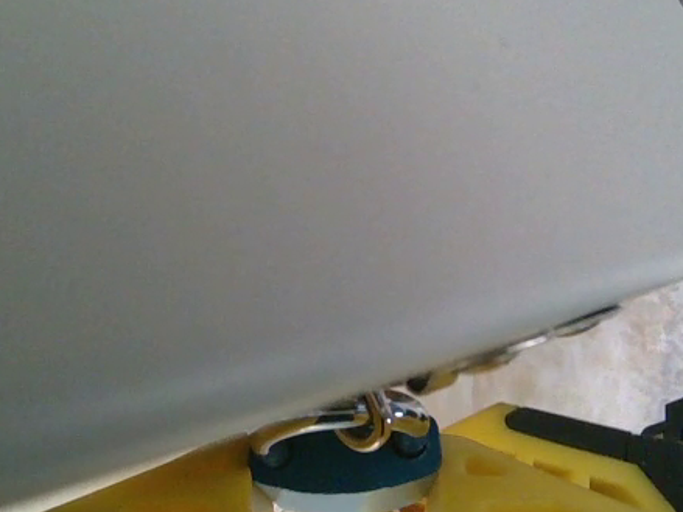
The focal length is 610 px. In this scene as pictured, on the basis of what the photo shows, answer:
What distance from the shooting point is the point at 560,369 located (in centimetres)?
32.9

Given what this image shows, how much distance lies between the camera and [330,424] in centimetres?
7.5

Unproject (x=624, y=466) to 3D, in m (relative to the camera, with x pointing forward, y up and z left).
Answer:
(0.120, -0.041, -0.056)

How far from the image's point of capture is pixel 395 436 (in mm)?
81

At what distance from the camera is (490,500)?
7.2 centimetres

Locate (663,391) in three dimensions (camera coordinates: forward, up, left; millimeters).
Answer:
(447, -99, -236)

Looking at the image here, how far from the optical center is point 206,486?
7.5 cm

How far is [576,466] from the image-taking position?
0.120 meters

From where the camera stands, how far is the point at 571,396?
335mm

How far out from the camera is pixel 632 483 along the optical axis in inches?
4.63

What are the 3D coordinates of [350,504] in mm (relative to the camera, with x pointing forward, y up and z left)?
(78, -31, -1)

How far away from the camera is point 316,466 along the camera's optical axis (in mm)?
78
